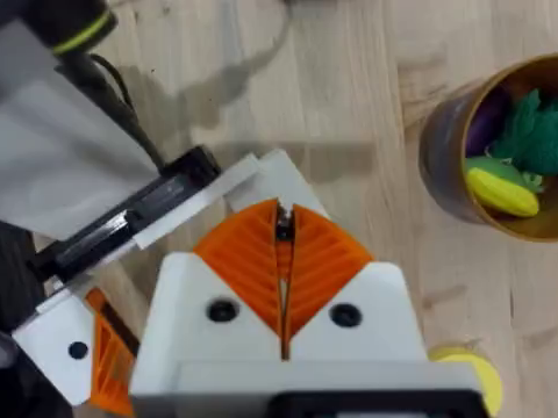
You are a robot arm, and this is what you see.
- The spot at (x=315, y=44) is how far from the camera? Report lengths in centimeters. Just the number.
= 38.5
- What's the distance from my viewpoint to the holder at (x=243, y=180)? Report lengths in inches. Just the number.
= 8.1
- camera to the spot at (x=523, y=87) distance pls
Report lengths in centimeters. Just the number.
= 35.9
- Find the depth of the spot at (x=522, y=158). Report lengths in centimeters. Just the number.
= 36.1
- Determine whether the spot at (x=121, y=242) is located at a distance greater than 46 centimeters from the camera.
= no
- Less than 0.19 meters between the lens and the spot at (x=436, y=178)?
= no
